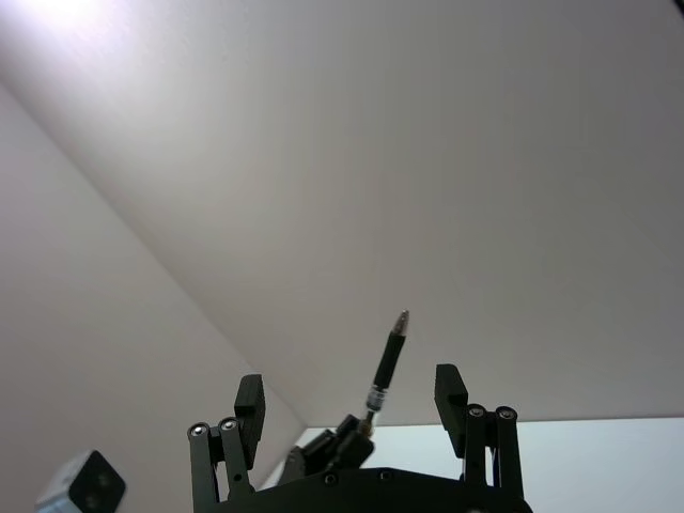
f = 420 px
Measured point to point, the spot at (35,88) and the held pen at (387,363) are 94.6 cm apart.
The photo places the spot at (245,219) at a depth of 68.6 cm.
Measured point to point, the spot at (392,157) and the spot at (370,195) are 6.4 cm apart.
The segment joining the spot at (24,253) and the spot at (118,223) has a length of 18.7 cm.
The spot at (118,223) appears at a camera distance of 95.2 cm.
